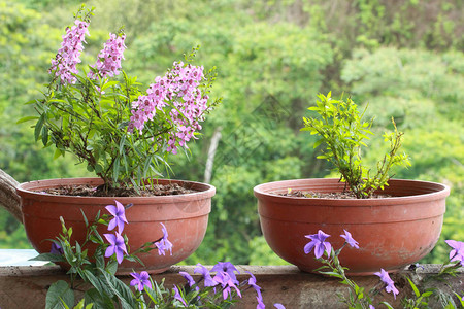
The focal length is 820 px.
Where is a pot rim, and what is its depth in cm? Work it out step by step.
Pixel: (66, 181)
Edges: (17, 187), (214, 192)
Span in the image = sqrt((214 - 17)**2 + (192 - 187)**2) = 197 px
Physical span ~ 31.3 cm
Distance from the camera = focal length * physical span / span in the image = 820 * 31.3 / 197 = 130.3 cm
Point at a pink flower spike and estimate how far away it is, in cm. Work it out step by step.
Pixel: (69, 53)
Edges: (61, 82), (80, 21)
Span in the image = sqrt((80 - 61)**2 + (82 - 21)**2) = 64 px
Physical span ~ 9.6 cm
Distance from the camera = focal length * physical span / span in the image = 820 * 9.6 / 64 = 123.0 cm
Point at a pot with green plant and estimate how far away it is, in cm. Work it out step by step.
Pixel: (119, 148)
Edges: (92, 8), (143, 268)
Span in the image = sqrt((143 - 92)**2 + (268 - 8)**2) = 265 px
Physical span ~ 39.3 cm
Distance from the camera = focal length * physical span / span in the image = 820 * 39.3 / 265 = 121.6 cm
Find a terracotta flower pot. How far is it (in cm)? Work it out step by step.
Pixel: (138, 217)
Edges: (23, 211), (206, 226)
Span in the image = sqrt((206 - 23)**2 + (226 - 211)**2) = 184 px
Physical span ~ 27.2 cm
Distance from the camera = focal length * physical span / span in the image = 820 * 27.2 / 184 = 121.2 cm
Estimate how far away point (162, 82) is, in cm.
117.2
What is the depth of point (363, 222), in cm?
121.7
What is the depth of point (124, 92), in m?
1.23
